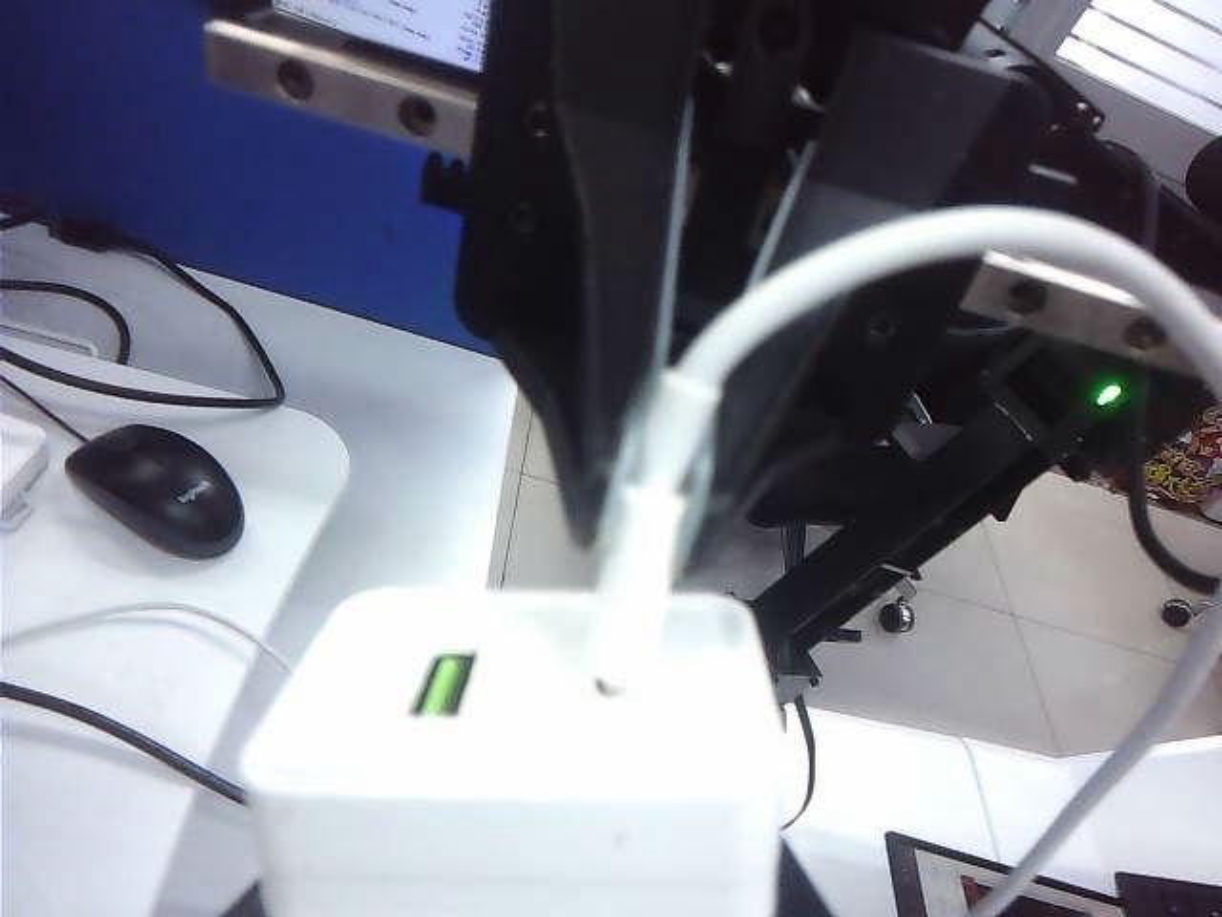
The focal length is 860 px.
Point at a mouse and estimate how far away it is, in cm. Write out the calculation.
Location: (155, 478)
Edges: (98, 436), (236, 542)
Span in pixels = √((236 - 98)² + (542 - 436)²) = 174 px
Actual span ≈ 10.5 cm
Depth = focal length · actual span / span in pixels = 860 · 10.5 / 174 = 51.9 cm
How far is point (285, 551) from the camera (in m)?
0.55
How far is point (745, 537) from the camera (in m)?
1.87
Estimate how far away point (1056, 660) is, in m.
1.95
